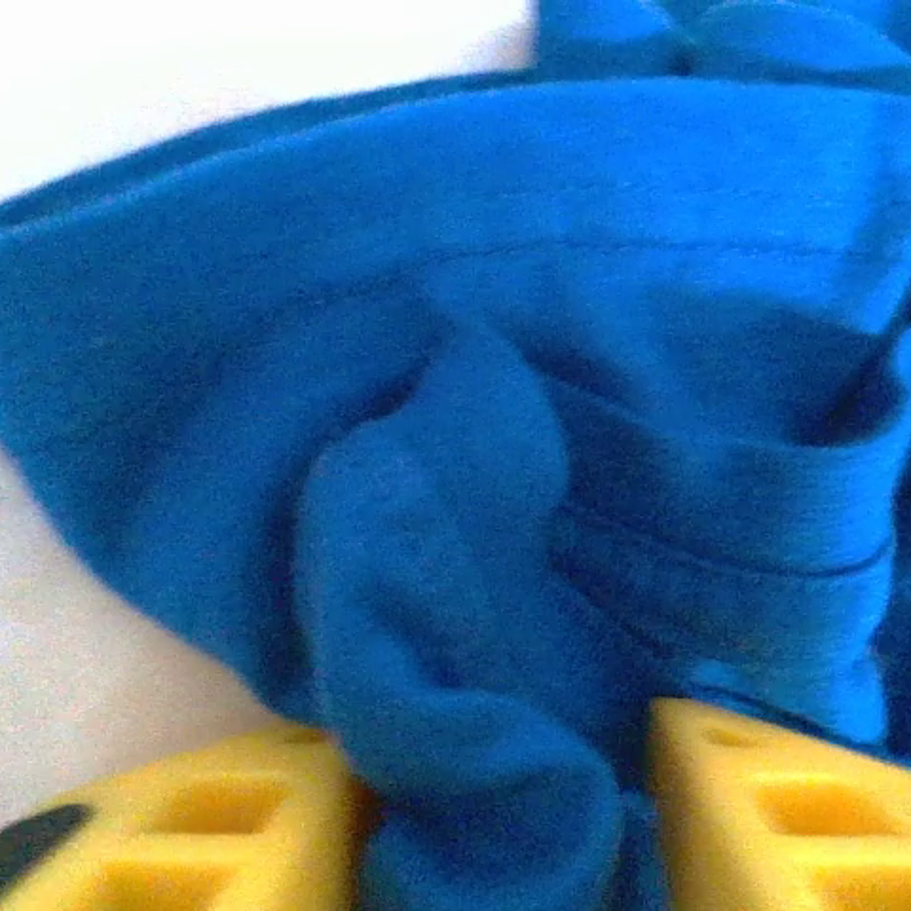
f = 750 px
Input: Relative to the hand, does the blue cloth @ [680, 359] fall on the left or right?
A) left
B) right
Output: B)
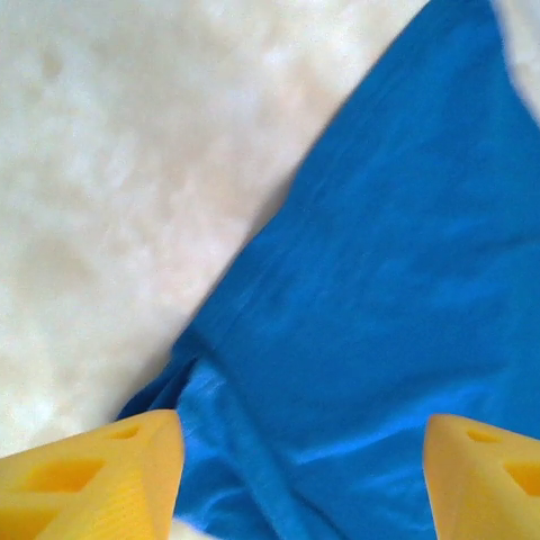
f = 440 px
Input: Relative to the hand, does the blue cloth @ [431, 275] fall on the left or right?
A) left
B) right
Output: B)
